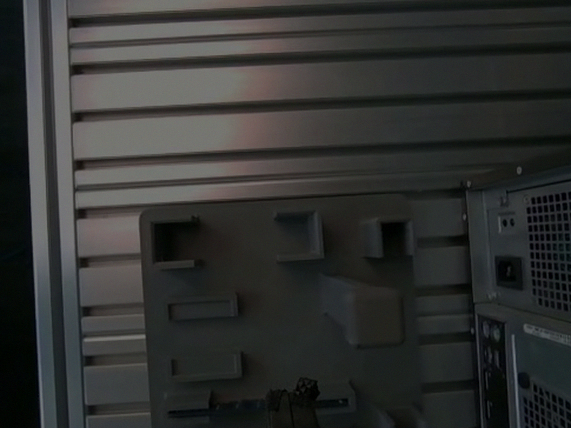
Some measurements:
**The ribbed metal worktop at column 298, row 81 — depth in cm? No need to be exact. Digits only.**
39

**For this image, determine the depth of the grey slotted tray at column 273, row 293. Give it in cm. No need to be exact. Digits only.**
37

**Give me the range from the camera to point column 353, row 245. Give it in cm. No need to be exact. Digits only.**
38

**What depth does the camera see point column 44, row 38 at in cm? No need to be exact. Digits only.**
38

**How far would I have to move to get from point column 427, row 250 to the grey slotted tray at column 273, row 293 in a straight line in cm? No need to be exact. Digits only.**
13

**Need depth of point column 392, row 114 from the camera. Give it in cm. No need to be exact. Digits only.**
40

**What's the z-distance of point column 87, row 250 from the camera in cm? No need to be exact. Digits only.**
37

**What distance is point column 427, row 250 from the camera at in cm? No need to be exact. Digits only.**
39

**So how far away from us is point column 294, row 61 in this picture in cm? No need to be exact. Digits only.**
39

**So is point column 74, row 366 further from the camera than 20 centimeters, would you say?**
yes

